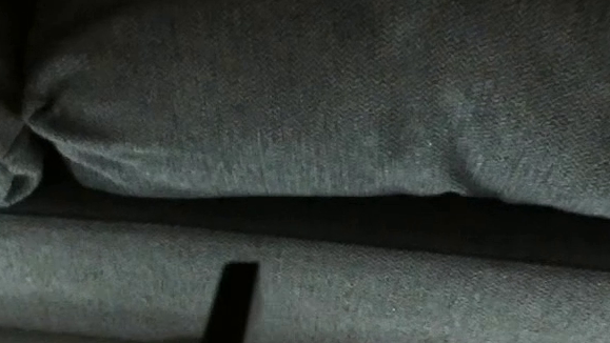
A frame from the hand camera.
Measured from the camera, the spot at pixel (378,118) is 449 mm away.
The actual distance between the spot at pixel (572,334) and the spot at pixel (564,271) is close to 68 mm.
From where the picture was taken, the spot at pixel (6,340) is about 632 mm away.
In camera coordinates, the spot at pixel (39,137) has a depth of 514 mm.
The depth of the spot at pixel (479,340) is 563 mm.
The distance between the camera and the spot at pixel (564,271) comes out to 506 mm.
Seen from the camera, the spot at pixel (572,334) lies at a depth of 547 mm.
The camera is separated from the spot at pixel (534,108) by 435 mm.
